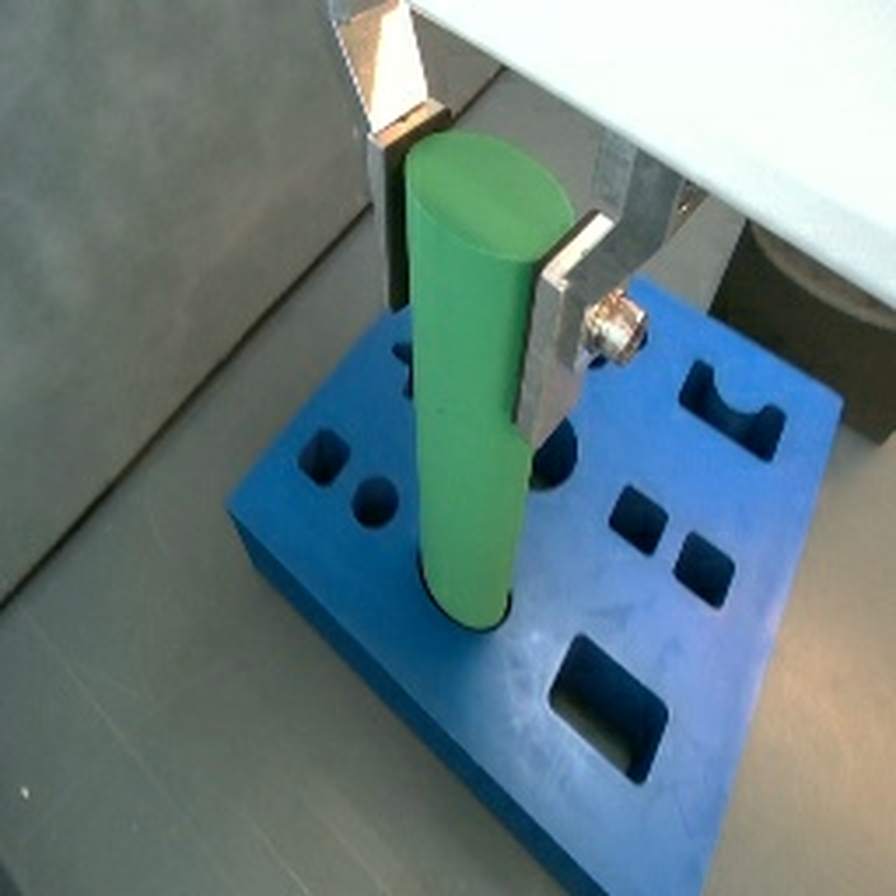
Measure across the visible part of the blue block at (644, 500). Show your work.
Real size ≈ 24.2 cm
Edges: (416, 729), (782, 363)
Size in pixels = √((782 − 416)² + (729 − 363)²) = 518 px
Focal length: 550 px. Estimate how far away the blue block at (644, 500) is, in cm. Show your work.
Depth = focal length × real size ÷ size in pixels = 550 × 24.2 ÷ 518 = 25.7 cm
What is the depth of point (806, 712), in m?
0.266
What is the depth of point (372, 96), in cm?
12.5
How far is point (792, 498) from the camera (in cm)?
26.1
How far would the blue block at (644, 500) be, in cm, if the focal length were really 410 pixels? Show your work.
Depth = focal length × real size ÷ size in pixels = 410 × 24.2 ÷ 518 = 19.2 cm
